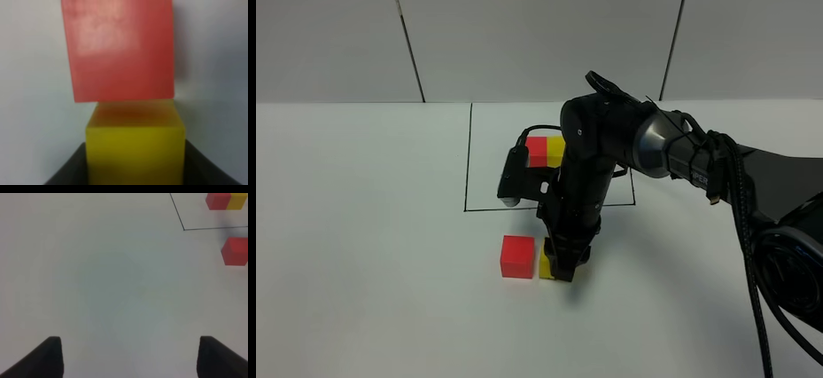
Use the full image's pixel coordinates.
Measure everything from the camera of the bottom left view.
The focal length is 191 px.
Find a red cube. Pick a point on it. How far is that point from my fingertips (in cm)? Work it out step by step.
Where the fingertips would meet: at (132, 341), depth ≈ 11.7 cm
Red cube: at (235, 250), depth ≈ 28.6 cm
Ahead = object depth - fingertip depth = 28.6 - 11.7 = 16.9 cm
Right of the fingertips ≈ 16.0 cm
Down from the fingertips ≈ -7.8 cm
Distance = √(ahead² + right² + down²) = √(16.9² + 16.0² + (-7.8)²) = 24.5 cm
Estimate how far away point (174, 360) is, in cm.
22.7
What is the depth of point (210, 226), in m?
0.358
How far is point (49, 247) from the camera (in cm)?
32.9
